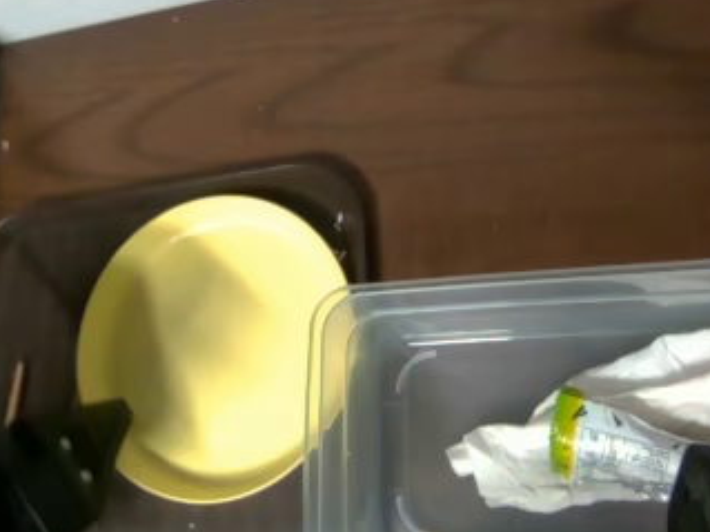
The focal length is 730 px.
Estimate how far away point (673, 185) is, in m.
0.389
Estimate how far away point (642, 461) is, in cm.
32.6
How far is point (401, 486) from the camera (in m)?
0.387
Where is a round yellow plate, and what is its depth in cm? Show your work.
Position in the image: (214, 286)
Edges: (165, 498), (238, 197)
Size in pixels = sqrt((238 - 165)^2 + (498 - 197)^2) = 310 px
Physical size: about 18.7 cm
Depth = focal length * physical size / size in pixels = 730 * 18.7 / 310 = 44.0 cm
